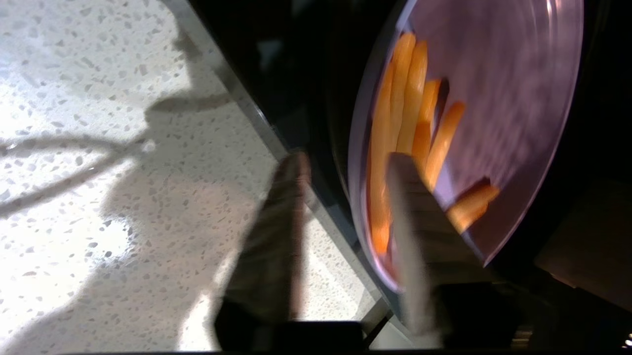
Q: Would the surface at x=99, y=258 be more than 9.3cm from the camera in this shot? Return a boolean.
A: True
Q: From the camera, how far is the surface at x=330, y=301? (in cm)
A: 29.7
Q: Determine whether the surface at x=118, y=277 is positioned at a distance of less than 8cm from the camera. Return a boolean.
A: False
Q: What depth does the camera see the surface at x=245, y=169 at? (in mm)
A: 206
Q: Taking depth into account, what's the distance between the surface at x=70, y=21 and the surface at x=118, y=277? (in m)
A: 0.134
